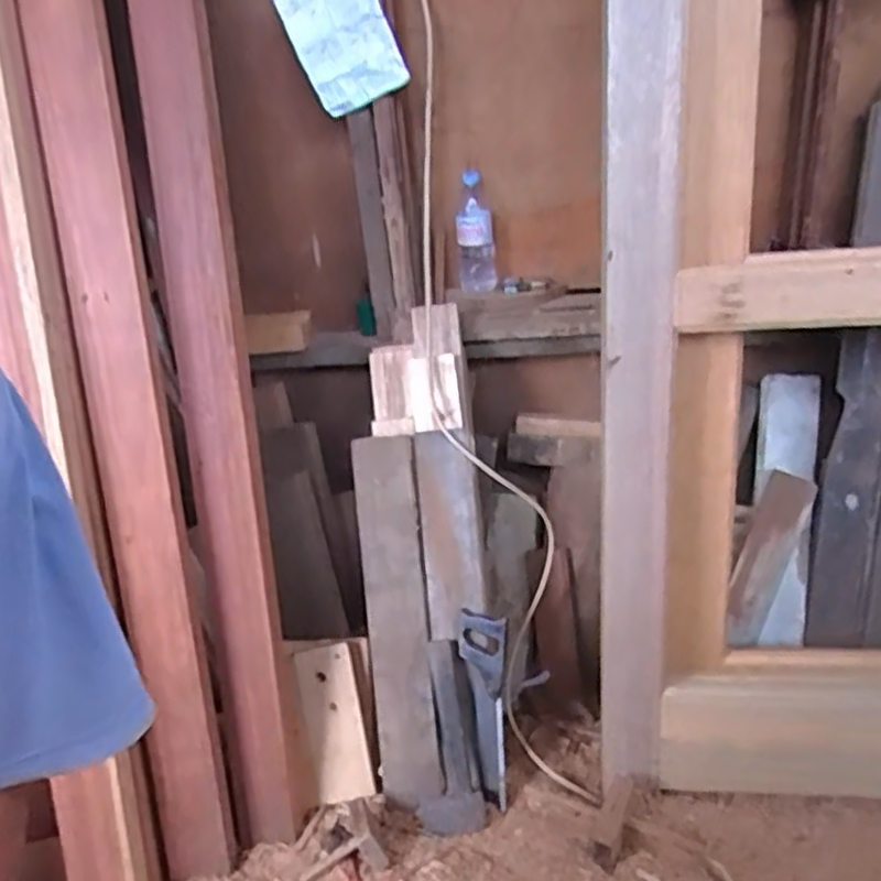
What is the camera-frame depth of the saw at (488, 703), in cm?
135.3
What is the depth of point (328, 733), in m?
1.401
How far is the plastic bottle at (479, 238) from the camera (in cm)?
151.2
